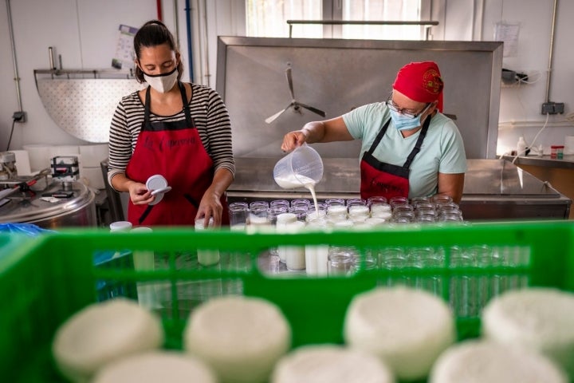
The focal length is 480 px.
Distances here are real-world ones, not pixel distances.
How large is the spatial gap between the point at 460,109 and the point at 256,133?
5.22ft

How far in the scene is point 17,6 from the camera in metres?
3.90

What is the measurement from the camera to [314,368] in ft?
1.71

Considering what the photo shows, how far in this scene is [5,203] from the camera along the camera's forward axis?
236 centimetres

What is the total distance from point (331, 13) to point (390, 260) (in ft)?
10.6

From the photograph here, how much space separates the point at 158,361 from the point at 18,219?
2026 millimetres

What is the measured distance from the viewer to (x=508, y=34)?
12.8 feet

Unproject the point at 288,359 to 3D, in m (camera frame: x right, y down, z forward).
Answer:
(0.00, 0.19, 0.54)

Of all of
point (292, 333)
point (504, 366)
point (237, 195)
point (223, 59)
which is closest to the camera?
point (504, 366)

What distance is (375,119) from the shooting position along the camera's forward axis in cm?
221

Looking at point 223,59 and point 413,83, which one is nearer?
point 413,83

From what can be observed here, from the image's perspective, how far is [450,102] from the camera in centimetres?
374

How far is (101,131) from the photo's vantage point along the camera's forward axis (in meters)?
4.05

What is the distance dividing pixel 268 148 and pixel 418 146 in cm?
188

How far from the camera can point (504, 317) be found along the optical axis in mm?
583

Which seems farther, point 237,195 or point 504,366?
point 237,195

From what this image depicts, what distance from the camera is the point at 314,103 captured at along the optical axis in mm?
3752

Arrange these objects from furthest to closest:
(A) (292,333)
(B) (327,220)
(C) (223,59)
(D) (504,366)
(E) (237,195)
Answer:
(C) (223,59) → (E) (237,195) → (B) (327,220) → (A) (292,333) → (D) (504,366)

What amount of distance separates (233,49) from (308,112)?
75cm

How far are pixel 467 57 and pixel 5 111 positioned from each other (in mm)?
3762

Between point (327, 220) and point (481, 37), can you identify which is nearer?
point (327, 220)

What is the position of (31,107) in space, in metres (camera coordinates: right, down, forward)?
(-2.14, -0.70, 4.05)

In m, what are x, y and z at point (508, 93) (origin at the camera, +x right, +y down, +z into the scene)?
(1.83, -0.81, 4.01)
